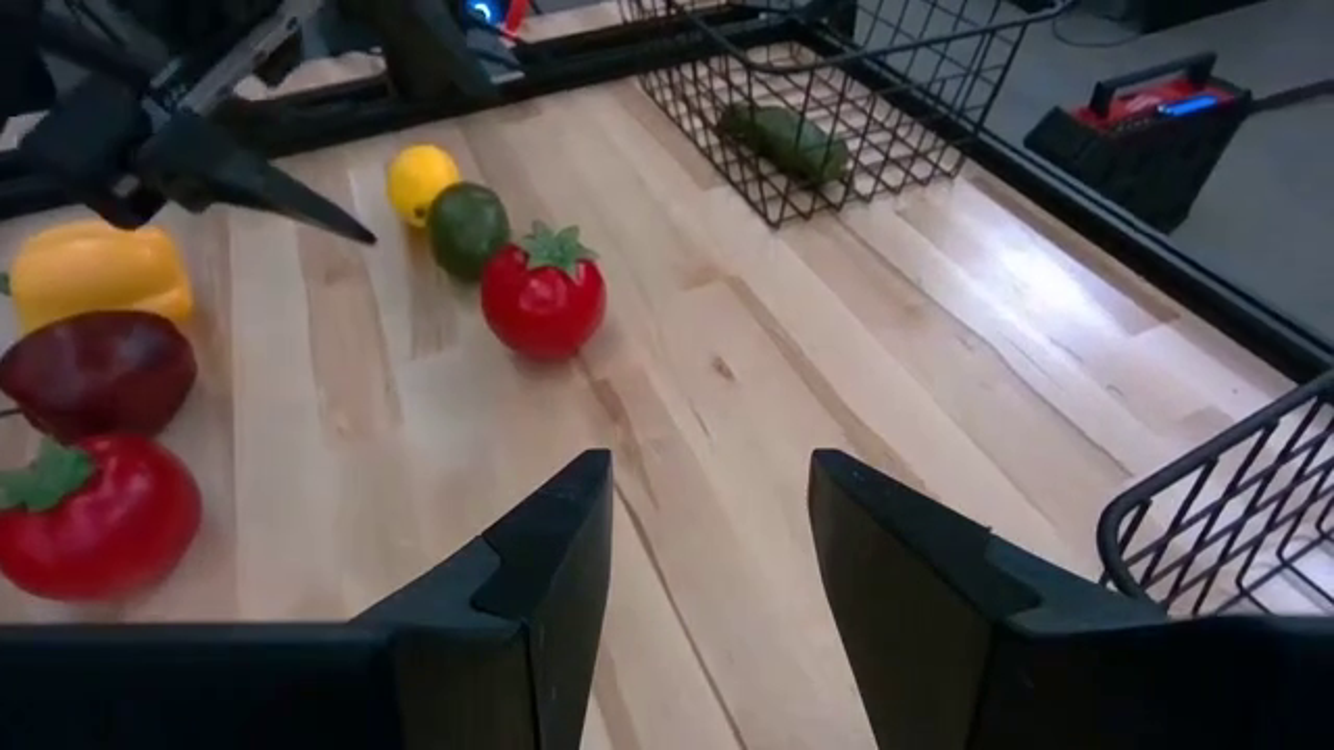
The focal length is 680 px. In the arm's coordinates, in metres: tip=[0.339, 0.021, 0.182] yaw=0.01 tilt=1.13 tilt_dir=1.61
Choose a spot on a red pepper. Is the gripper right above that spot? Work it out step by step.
Red pepper: at (99, 371)
Going straight down, the gripper lands: below the image
Error right in the image ≈ -0.292 m
Error up in the image ≈ 0.165 m
Image right, in the arm's axes = (cos(yaw), sin(yaw)) = (cos(0.01), sin(0.01)) = (1.000, 0.010)
Image up, in the arm's axes = (-sin(yaw), cos(yaw)) = (-0.010, 1.000)
Move = error right · image right + error up · image up = -0.292 · (1.000, 0.010) + 0.165 · (-0.010, 1.000) = (-0.294, 0.162) m
Target = tip + move = (0.339, 0.021) + (-0.294, 0.162) = (0.045, 0.183) m
Length of the move = √((-0.294)² + 0.162²) = 0.336 m
Lined up (within 0.02 m)? 0.336 ≥ 0.02, so no
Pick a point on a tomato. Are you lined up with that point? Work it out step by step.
Tomato: at (99, 517)
Going straight down, the gripper lands: below the image
Error right in the image ≈ -0.242 m
Error up in the image ≈ 0.081 m
Image right, in the arm's axes = (cos(yaw), sin(yaw)) = (cos(0.01), sin(0.01)) = (1.000, 0.010)
Image up, in the arm's axes = (-sin(yaw), cos(yaw)) = (-0.010, 1.000)
Move = error right · image right + error up · image up = -0.242 · (1.000, 0.010) + 0.081 · (-0.010, 1.000) = (-0.243, 0.079) m
Target = tip + move = (0.339, 0.021) + (-0.243, 0.079) = (0.096, 0.100) m
Length of the move = √((-0.243)² + 0.079²) = 0.256 m
Lined up (within 0.02 m)? 0.256 ≥ 0.02, so no
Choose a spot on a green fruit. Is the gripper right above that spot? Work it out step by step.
Green fruit: at (465, 217)
Going straight down, the gripper lands: below the image
Error right in the image ≈ -0.140 m
Error up in the image ≈ 0.295 m
Image right, in the arm's axes = (cos(yaw), sin(yaw)) = (cos(0.01), sin(0.01)) = (1.000, 0.010)
Image up, in the arm's axes = (-sin(yaw), cos(yaw)) = (-0.010, 1.000)
Move = error right · image right + error up · image up = -0.140 · (1.000, 0.010) + 0.295 · (-0.010, 1.000) = (-0.143, 0.294) m
Target = tip + move = (0.339, 0.021) + (-0.143, 0.294) = (0.196, 0.315) m
Length of the move = √((-0.143)² + 0.294²) = 0.327 m
Lined up (within 0.02 m)? 0.327 ≥ 0.02, so no
